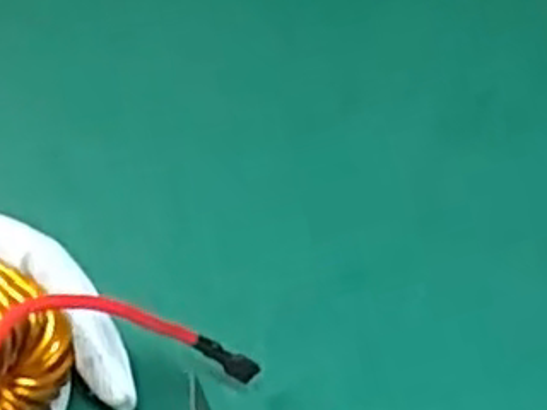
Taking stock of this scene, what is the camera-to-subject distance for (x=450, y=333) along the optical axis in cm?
35.2

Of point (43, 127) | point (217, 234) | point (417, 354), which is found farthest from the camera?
point (43, 127)

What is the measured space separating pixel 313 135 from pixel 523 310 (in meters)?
0.11

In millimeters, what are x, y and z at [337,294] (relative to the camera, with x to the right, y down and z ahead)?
(23, 32, 368)

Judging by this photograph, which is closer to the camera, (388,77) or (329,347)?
(329,347)

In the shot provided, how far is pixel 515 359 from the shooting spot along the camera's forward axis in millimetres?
343

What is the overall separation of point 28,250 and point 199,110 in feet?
0.43

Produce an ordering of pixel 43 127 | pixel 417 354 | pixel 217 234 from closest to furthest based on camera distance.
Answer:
pixel 417 354
pixel 217 234
pixel 43 127

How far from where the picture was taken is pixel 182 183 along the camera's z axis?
419 mm

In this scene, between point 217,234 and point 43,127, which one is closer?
point 217,234

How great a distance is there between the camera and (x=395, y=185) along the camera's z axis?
0.39m

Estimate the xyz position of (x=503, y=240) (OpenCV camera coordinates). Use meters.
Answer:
(0.082, 0.013, 0.369)

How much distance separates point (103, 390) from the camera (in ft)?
1.08

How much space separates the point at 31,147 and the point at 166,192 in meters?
0.07

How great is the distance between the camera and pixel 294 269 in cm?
38.1

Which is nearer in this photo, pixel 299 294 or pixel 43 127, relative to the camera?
pixel 299 294

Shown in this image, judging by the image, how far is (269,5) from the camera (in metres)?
0.46

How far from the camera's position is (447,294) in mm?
360

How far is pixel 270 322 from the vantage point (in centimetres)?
36.8

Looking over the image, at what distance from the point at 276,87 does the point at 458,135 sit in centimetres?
8.3

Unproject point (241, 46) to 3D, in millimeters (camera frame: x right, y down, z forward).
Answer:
(-14, -69, 450)

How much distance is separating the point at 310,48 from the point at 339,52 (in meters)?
0.01

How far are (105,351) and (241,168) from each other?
0.370ft
